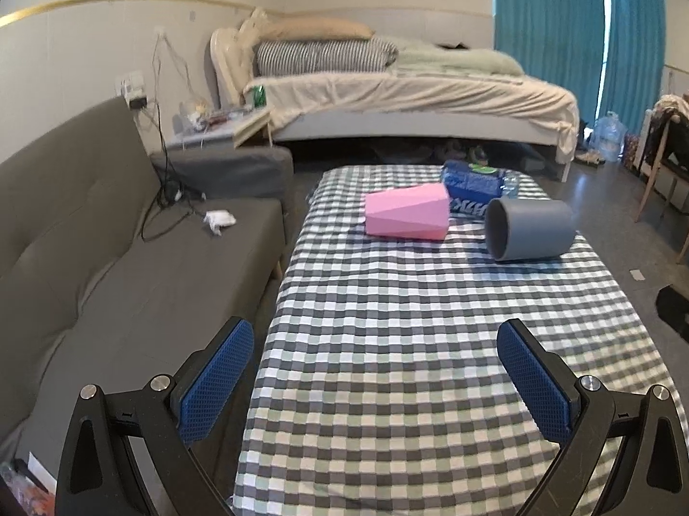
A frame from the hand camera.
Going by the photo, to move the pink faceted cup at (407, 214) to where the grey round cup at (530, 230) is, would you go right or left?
right

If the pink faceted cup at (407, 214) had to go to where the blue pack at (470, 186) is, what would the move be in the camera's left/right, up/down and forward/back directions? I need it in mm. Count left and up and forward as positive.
-88, +42, +40

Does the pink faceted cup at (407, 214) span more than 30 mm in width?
Yes.

